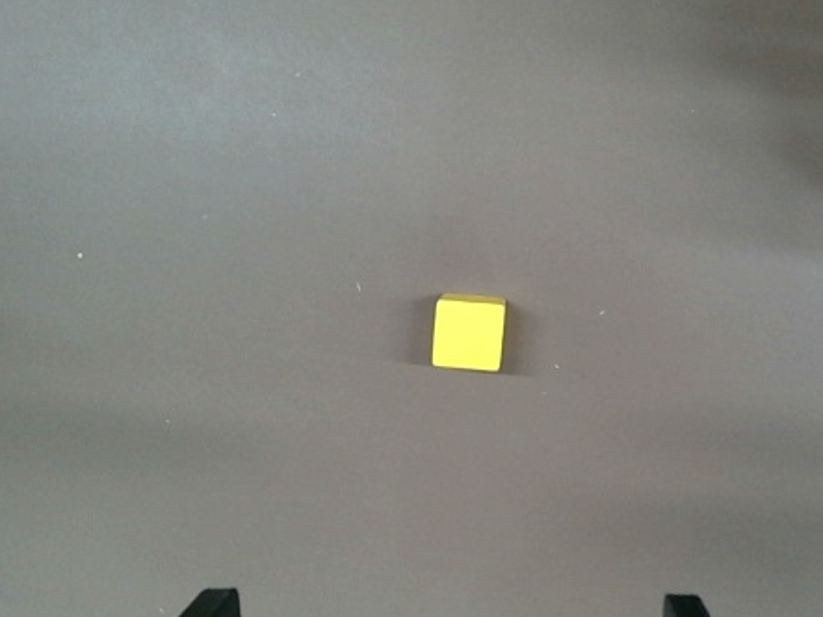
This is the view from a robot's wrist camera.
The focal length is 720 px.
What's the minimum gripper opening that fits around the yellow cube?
0.049 m
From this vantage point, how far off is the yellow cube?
0.527 m
